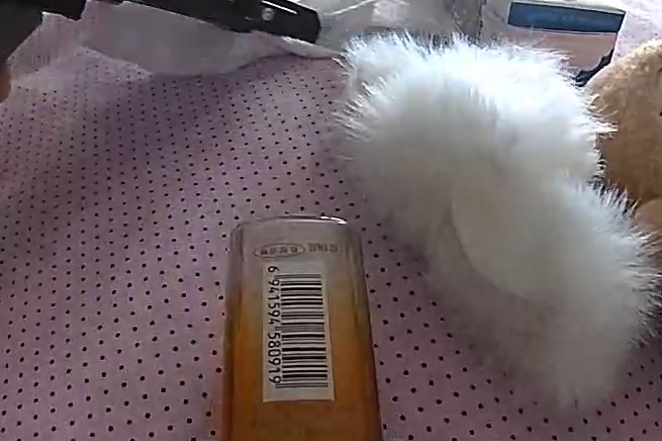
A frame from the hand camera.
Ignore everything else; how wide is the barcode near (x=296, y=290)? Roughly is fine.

12 mm

